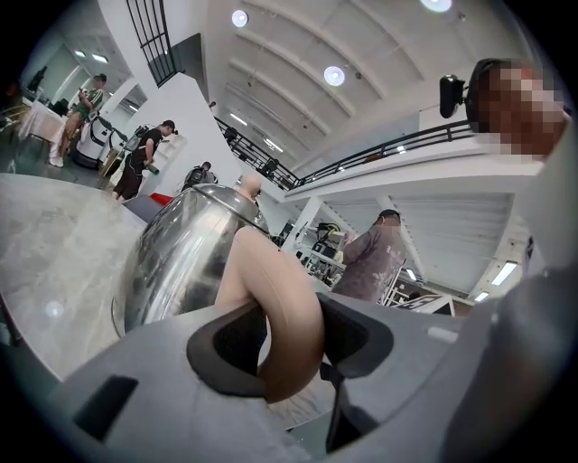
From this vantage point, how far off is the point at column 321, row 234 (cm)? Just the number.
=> 228.8
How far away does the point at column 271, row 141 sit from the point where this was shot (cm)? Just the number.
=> 676.7
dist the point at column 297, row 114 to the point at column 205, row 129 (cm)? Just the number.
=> 426.9
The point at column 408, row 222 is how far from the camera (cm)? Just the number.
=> 229.2
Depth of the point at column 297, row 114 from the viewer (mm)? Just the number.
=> 4997
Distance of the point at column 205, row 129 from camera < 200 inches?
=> Yes
